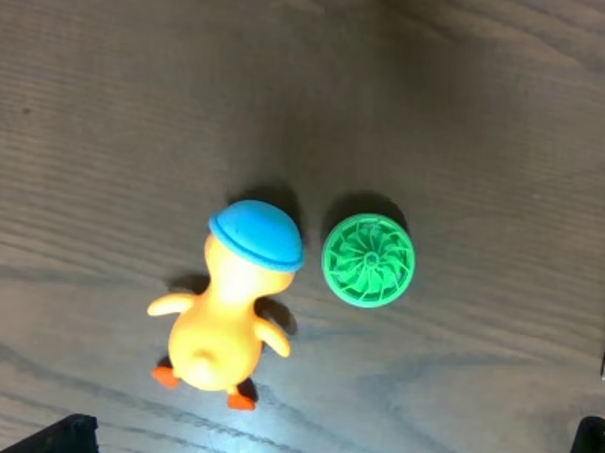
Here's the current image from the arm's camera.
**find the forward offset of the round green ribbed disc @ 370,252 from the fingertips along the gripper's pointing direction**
Around 175 mm to go.

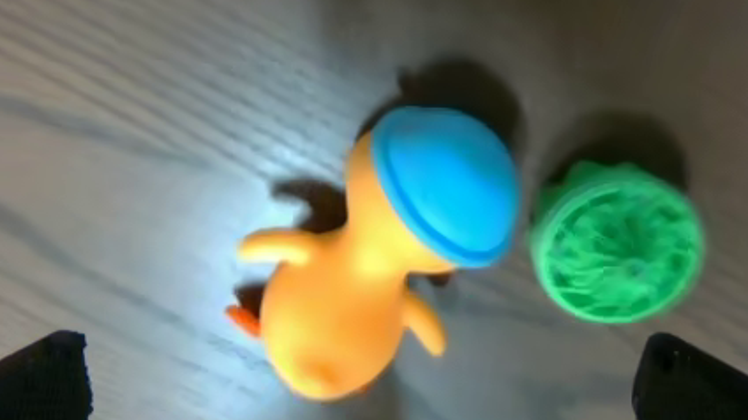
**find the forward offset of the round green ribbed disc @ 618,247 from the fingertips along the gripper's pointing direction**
Around 81 mm to go.

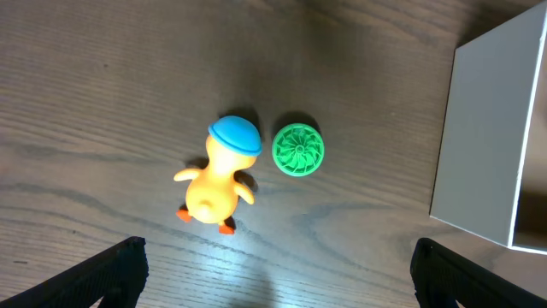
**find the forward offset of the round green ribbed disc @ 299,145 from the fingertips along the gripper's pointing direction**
Around 175 mm to go.

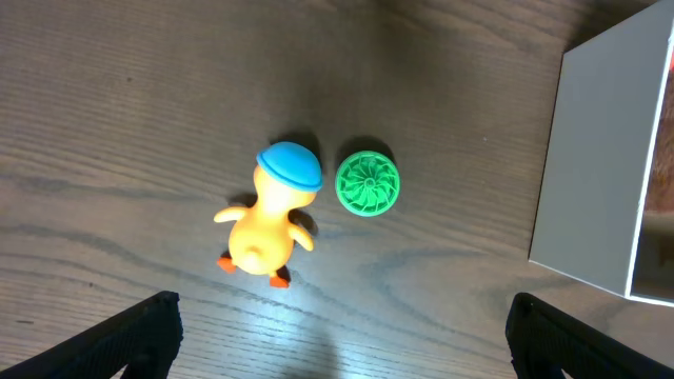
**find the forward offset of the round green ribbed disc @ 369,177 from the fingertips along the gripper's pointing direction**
Around 175 mm to go.

